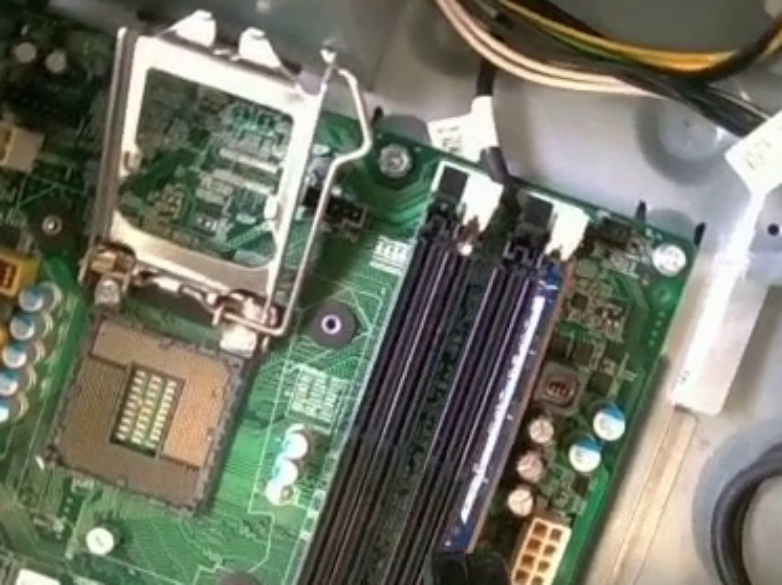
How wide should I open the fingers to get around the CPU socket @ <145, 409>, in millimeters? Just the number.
42
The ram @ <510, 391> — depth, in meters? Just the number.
0.198
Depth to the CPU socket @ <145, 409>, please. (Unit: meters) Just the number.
0.212
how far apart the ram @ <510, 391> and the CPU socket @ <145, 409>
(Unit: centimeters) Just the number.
9.3
